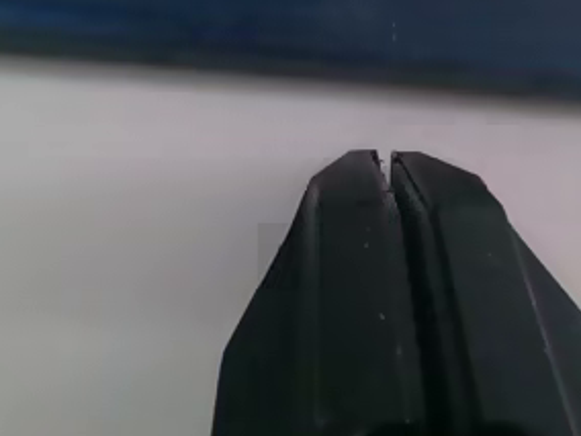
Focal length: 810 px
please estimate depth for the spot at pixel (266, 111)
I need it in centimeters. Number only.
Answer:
11.4
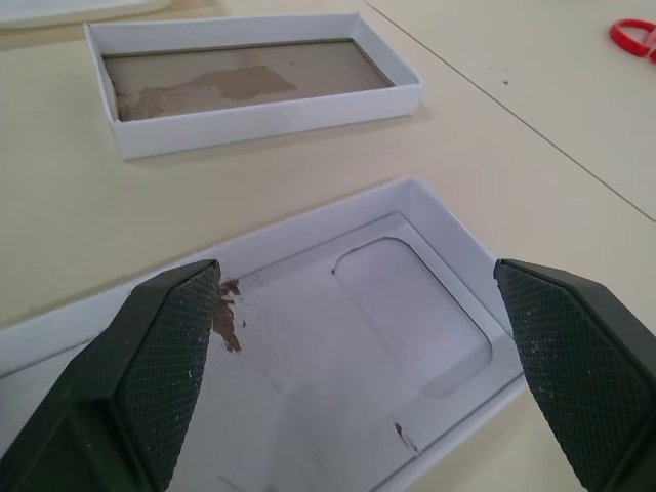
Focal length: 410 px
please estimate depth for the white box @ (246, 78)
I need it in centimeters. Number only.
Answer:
27.8
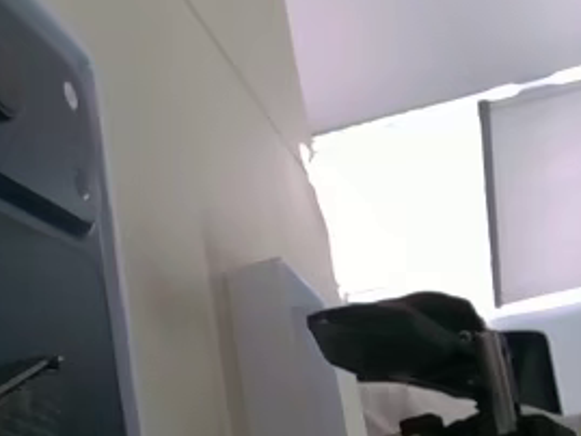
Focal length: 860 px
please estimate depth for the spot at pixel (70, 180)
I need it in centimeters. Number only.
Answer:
17.9
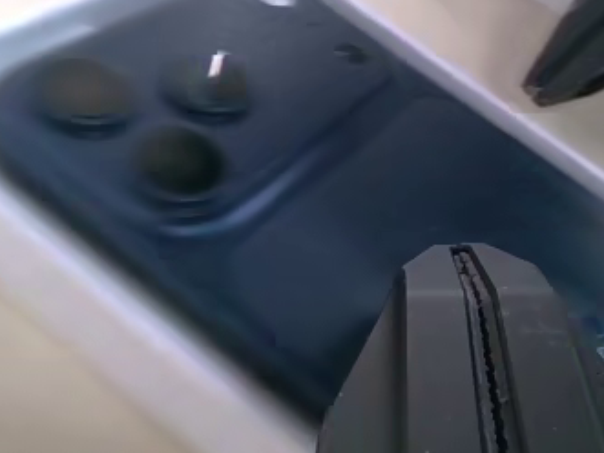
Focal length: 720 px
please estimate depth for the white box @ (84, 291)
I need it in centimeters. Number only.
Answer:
11.7
